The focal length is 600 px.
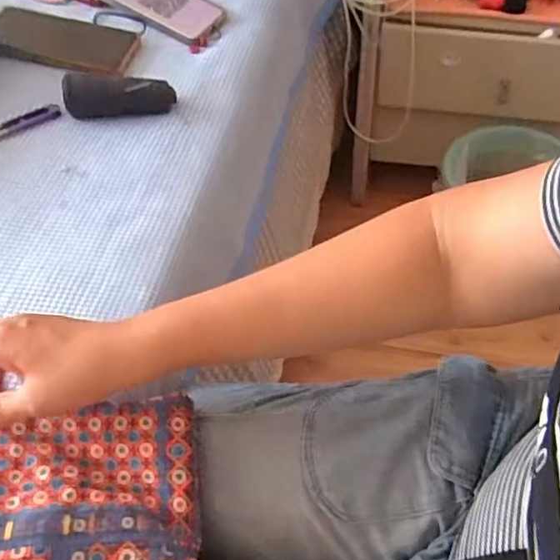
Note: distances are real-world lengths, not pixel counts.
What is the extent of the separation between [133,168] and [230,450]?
1.070ft

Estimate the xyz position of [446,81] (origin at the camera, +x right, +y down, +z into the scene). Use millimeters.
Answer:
(296, -350, 1057)

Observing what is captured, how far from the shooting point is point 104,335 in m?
0.396

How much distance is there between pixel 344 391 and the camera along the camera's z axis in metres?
0.474

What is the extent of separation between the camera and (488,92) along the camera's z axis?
1053mm

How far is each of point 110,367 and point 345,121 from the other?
0.888 m

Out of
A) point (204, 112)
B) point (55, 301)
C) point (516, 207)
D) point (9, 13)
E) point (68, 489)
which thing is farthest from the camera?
point (9, 13)

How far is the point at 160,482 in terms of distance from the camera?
1.381ft

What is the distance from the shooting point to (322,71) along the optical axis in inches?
41.04

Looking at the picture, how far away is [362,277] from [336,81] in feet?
2.514

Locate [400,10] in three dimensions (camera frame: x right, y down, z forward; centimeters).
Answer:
(19.9, -43.7, 99.1)

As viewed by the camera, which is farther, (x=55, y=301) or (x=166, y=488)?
(x=55, y=301)

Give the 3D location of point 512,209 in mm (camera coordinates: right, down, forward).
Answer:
(144, -43, 359)

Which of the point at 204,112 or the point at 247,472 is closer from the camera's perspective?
the point at 247,472

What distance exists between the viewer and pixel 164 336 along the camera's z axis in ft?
1.294

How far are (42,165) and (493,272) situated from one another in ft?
1.527

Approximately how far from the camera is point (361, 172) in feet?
4.105

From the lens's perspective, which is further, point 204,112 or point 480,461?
point 204,112

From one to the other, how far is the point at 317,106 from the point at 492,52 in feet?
1.012

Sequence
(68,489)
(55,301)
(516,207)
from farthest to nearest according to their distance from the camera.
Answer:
(55,301) → (68,489) → (516,207)

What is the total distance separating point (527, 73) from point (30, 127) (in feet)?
2.593

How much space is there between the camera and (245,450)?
0.440 meters

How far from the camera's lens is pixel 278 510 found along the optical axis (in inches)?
16.85
